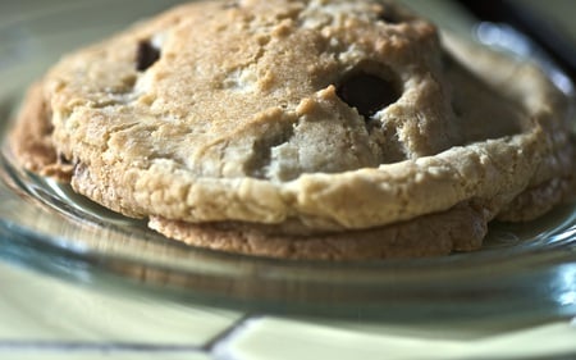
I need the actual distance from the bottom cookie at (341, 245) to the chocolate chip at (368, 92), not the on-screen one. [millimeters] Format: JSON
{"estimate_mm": 32}

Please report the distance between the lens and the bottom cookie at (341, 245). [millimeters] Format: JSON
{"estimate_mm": 192}

